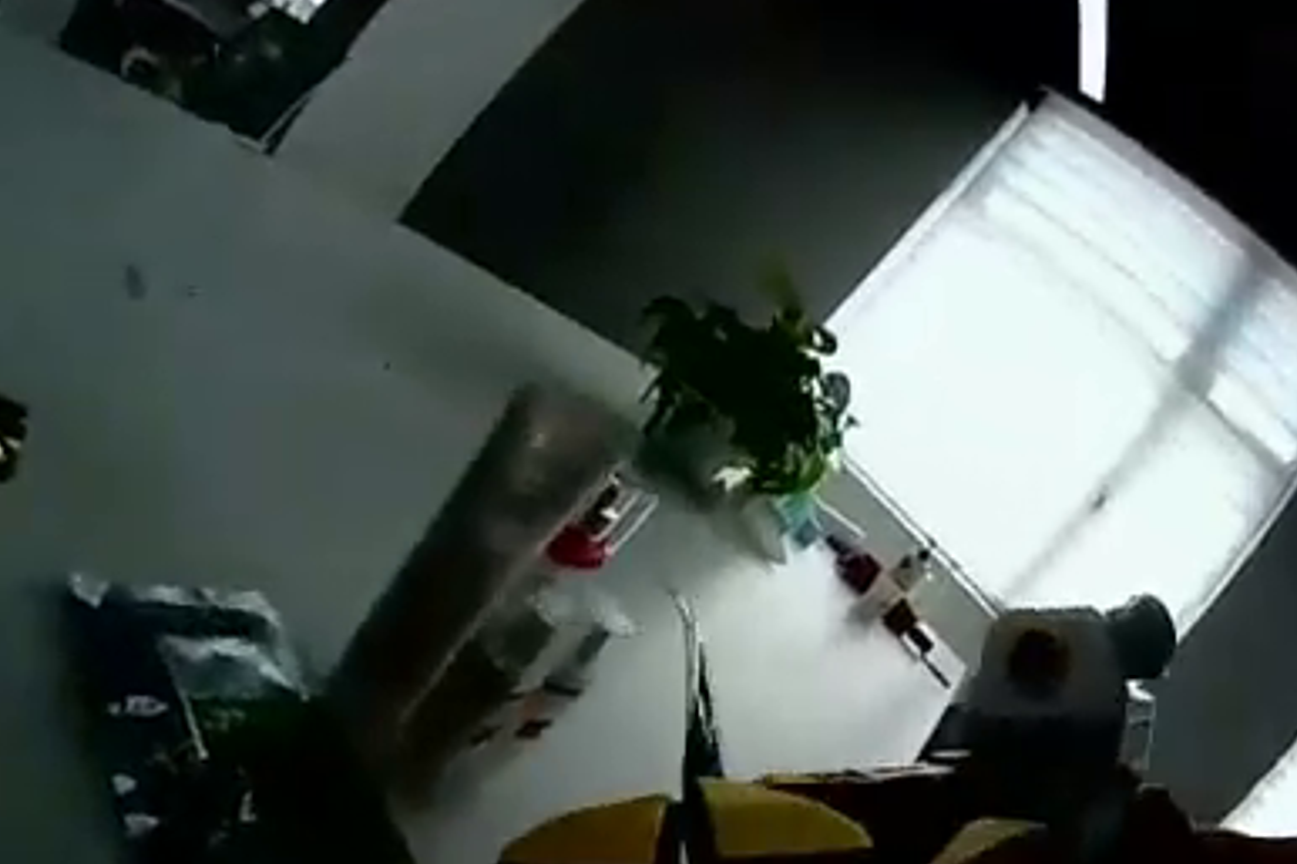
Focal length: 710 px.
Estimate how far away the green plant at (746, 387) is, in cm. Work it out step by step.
Real size ≈ 28.3 cm
Edge pixels: (744, 318), (750, 490)
Apparent size = √((750 - 744)² + (490 - 318)²) = 172 px
Distance from the camera = focal length × real size / apparent size = 710 × 28.3 / 172 = 116.8 cm
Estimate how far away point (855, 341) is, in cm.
263.5
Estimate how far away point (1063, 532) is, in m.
2.176
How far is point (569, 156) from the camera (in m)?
3.214
